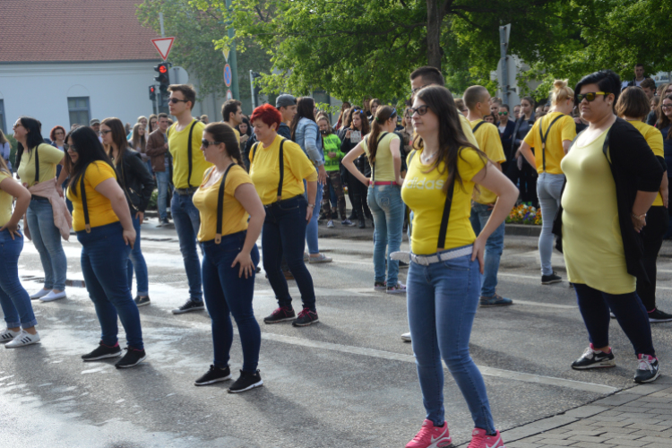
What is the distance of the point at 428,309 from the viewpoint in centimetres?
393

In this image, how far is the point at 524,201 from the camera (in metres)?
14.6

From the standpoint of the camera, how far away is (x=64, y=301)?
8.88m

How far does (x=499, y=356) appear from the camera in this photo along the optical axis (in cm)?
573

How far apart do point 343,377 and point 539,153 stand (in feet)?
12.0

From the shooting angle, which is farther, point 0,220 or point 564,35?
point 564,35

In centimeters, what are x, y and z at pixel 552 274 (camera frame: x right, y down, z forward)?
(232, 54, 842)

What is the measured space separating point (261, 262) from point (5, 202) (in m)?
4.72

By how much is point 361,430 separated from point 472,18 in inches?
705

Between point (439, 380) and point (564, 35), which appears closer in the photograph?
point (439, 380)

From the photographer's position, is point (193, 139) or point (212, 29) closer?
point (193, 139)

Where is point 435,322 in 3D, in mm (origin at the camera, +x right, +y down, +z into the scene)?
(496, 487, 3906)

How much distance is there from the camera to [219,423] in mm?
4676

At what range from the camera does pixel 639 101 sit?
5.99 metres

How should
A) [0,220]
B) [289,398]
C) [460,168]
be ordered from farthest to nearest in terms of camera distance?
1. [0,220]
2. [289,398]
3. [460,168]

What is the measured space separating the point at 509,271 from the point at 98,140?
5221 mm

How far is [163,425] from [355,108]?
10382 millimetres

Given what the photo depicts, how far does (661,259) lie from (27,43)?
44.5 meters

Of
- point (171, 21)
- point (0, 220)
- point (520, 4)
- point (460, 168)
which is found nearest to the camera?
point (460, 168)

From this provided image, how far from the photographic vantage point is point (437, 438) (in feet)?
13.2

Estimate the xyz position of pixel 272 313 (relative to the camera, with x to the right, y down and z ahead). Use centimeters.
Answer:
(-59, 83, 731)

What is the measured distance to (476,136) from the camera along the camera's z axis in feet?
22.9

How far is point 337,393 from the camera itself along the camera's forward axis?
5.10m
